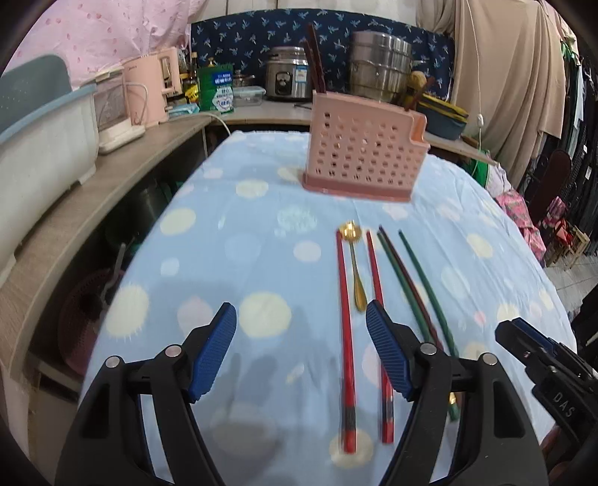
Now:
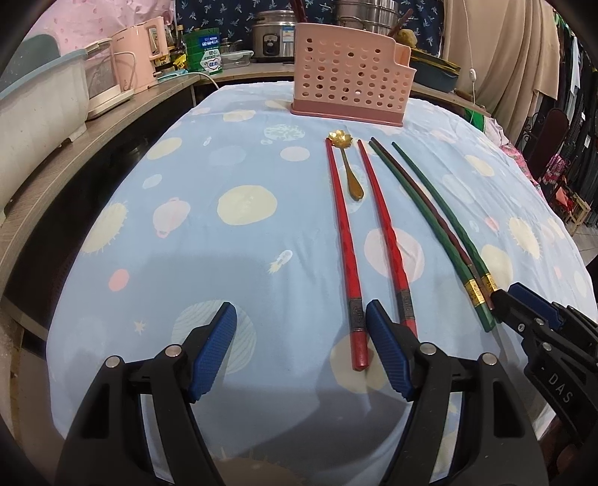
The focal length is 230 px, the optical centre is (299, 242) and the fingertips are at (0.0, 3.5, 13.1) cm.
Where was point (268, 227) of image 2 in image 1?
[284, 341]
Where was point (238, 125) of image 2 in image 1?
[251, 204]
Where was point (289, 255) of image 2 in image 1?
[302, 369]
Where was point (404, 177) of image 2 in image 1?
[405, 278]
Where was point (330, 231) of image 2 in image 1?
[336, 347]
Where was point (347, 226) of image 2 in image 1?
[350, 341]
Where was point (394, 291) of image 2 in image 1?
[381, 399]
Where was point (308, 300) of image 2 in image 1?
[315, 406]
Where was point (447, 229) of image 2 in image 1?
[435, 336]
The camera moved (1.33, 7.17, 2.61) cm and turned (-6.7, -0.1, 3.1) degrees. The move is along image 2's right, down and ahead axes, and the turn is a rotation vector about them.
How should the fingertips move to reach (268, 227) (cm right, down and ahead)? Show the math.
Match in image 1: (284, 341)
Lens distortion: too large to triangulate
Depth ≈ 16.0 cm
Right of the camera = (x − centre x) × depth ÷ focal length = (268 − 299) × 16.0 ÷ 230 = -2.2 cm
Down from the camera = (y − centre y) × depth ÷ focal length = (227 − 242) × 16.0 ÷ 230 = -1.0 cm
From the fingertips = (right, down, depth) − fingertips = (-2.2, -1.0, 16.0) − (0.0, 3.5, 13.1) = (-2.2, -4.5, 2.9) cm
Between the fingers? no
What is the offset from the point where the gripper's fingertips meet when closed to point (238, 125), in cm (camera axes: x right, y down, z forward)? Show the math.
Match in image 1: (251, 204)
Lens distortion: too large to triangulate
Depth ≈ 27.1 cm
Right of the camera ≈ -8.1 cm
Down from the camera ≈ -15.5 cm
From the fingertips = (right, down, depth) − fingertips = (-8.1, -15.5, 27.1) − (0.0, 3.5, 13.1) = (-8.1, -19.0, 14.0) cm
Between the fingers? no
